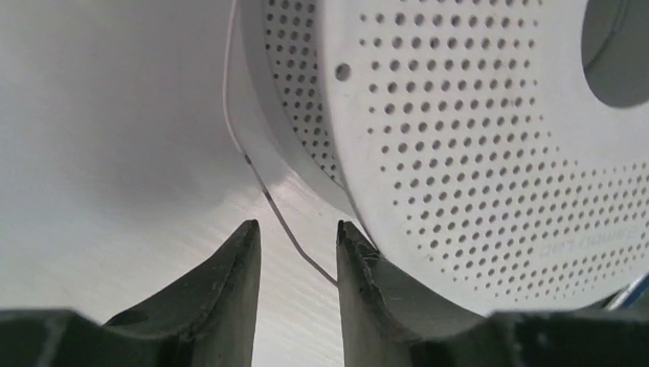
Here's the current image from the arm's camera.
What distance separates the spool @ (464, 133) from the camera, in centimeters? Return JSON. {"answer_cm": 11.2}
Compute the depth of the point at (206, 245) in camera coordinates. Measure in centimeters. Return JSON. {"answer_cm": 16.7}
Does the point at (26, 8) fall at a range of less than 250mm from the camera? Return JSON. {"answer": true}
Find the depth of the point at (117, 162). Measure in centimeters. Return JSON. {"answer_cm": 14.2}
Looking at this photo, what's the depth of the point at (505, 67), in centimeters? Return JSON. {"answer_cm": 11.0}
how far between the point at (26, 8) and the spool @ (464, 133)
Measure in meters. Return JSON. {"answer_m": 0.120}
